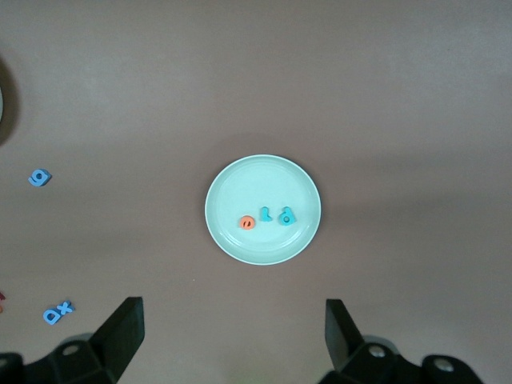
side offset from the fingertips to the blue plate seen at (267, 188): 3.1 centimeters to the right
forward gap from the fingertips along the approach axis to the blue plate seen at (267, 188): 38.2 centimeters
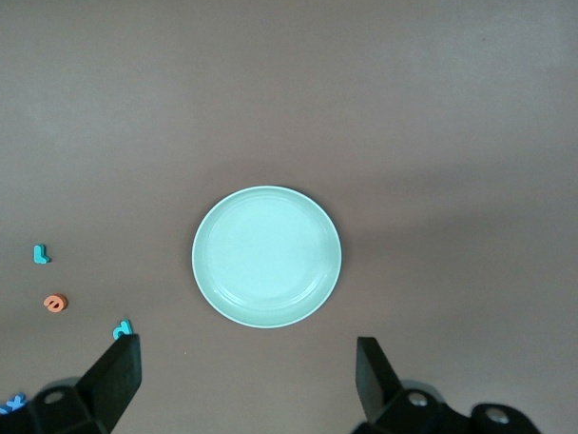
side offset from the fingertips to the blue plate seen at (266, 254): 0.1 centimeters to the right
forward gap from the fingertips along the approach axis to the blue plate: 34.3 centimeters
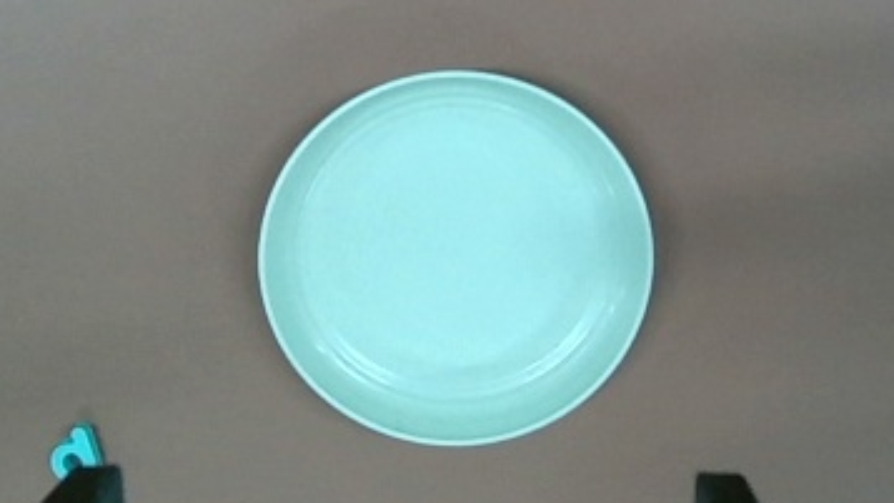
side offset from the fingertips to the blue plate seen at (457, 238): 0.1 centimeters to the right
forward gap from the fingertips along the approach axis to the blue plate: 34.1 centimeters
